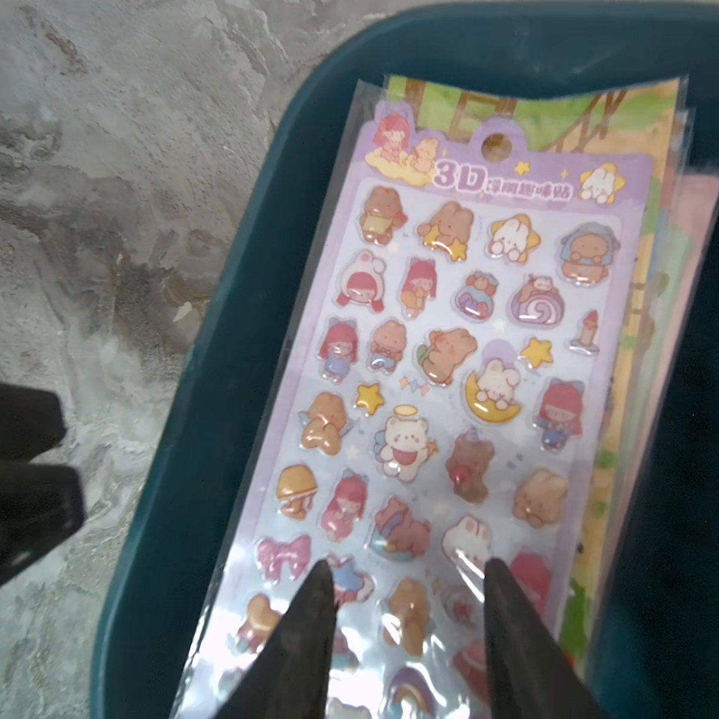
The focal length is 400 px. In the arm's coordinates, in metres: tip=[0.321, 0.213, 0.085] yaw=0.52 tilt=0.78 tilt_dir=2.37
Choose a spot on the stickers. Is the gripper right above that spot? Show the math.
Stickers: pixel (457, 348)
Going straight down, the gripper lands at: (436, 562)
Offset right in the image: about 0.009 m
Offset up in the image: about 0.060 m
Image right, in the arm's axes = (cos(yaw), sin(yaw)) = (cos(0.52), sin(0.52)) = (0.868, 0.497)
Image up, in the arm's axes = (-sin(yaw), cos(yaw)) = (-0.497, 0.868)
Move = offset right * image right + offset up * image up = 0.009 * (0.868, 0.497) + 0.060 * (-0.497, 0.868) = (-0.022, 0.057) m
New position = tip + move = (0.321, 0.213) + (-0.022, 0.057) = (0.299, 0.270) m
Distance to move = sqrt((-0.022)^2 + 0.057^2) = 0.061 m
Lined up (within 0.02 m)? 0.061 >= 0.02, so no
